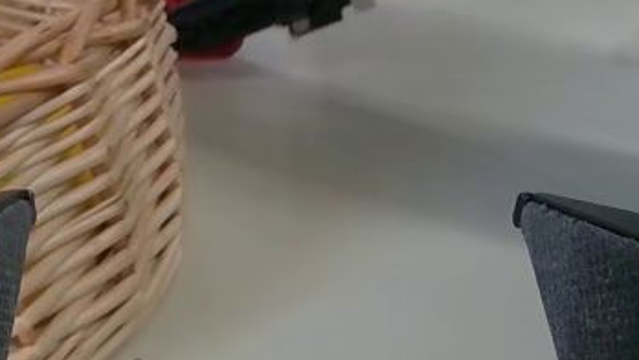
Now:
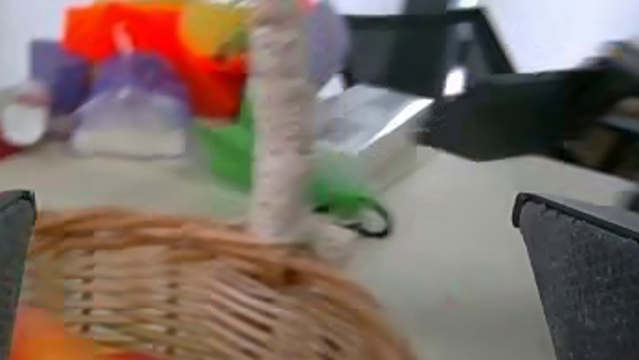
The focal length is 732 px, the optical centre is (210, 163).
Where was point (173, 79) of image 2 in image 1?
out of view
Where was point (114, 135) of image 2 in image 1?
out of view
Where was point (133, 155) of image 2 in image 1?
out of view
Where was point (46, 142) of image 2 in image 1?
out of view
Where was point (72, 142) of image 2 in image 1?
out of view
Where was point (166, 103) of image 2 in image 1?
out of view
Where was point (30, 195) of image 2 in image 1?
on the gripper
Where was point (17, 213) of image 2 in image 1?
on the gripper
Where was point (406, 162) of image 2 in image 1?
out of view
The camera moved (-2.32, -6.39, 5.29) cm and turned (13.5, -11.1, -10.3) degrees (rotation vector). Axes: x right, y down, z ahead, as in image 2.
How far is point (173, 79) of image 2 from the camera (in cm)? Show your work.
Same point in image 1: out of view, so can't triangulate
Depth by eye ~ 65.4 cm
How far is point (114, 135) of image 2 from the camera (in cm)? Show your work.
Same point in image 1: out of view, so can't triangulate
Depth by eye ~ 59.4 cm
